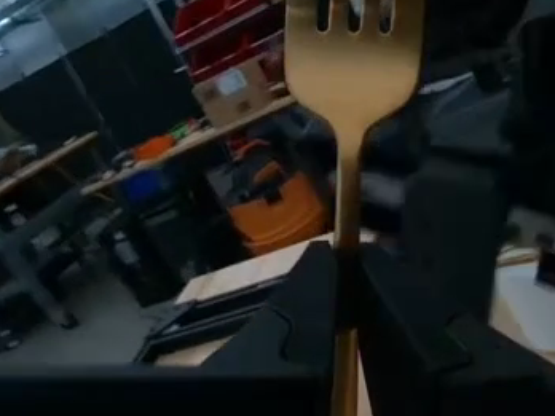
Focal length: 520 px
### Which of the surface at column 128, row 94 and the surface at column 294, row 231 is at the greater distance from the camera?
The surface at column 128, row 94

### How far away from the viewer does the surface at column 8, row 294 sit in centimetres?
360 cm

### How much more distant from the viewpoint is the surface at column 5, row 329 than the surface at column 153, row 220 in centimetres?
82 cm

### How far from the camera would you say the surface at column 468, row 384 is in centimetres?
5 cm

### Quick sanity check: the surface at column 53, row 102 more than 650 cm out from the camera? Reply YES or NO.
NO

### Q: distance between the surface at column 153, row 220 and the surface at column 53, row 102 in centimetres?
251 cm

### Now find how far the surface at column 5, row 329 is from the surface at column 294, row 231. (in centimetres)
236 cm

